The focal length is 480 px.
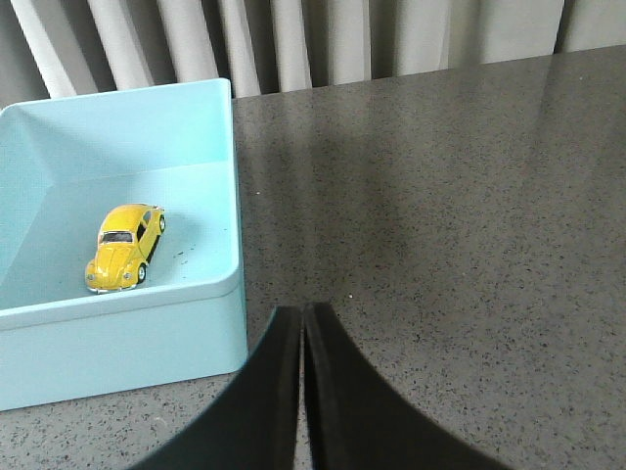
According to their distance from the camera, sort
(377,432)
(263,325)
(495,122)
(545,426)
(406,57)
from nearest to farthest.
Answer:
(377,432) → (545,426) → (263,325) → (495,122) → (406,57)

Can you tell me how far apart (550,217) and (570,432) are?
0.707 feet

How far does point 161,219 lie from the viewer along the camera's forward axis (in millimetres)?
470

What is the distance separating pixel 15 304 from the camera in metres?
0.42

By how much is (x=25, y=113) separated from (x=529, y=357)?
0.53 m

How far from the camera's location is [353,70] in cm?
74.6

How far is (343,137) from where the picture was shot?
615 millimetres

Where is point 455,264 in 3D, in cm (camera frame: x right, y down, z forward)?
(12.4, 4.5, 41.9)

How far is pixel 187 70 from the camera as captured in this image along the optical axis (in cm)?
71.9

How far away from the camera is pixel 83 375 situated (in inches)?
12.54

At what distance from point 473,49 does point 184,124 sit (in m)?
0.48

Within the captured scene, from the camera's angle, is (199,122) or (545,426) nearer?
(545,426)

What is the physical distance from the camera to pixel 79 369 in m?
0.31

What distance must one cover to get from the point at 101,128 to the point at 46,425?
0.32 meters

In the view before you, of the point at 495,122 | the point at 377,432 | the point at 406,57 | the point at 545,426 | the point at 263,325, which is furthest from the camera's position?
the point at 406,57

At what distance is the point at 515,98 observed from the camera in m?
0.66

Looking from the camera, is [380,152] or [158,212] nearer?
[158,212]

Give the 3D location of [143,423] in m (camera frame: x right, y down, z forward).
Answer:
(-0.114, 0.140, 0.323)

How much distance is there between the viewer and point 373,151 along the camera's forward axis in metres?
0.58

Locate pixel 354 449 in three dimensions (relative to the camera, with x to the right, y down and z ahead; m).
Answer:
(0.005, 0.031, 0.062)

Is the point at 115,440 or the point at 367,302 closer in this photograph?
the point at 115,440

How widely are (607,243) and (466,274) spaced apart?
0.13 metres

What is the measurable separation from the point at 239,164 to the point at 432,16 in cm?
37.1
